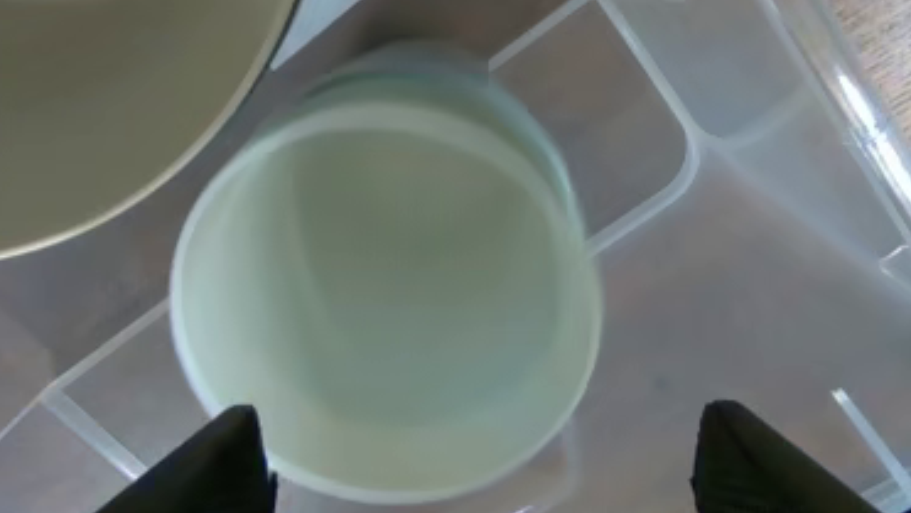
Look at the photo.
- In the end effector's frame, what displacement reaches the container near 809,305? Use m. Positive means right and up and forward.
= 0.117, -0.103, 0.169
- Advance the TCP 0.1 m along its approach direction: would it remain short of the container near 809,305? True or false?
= true
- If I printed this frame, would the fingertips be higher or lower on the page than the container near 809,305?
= lower
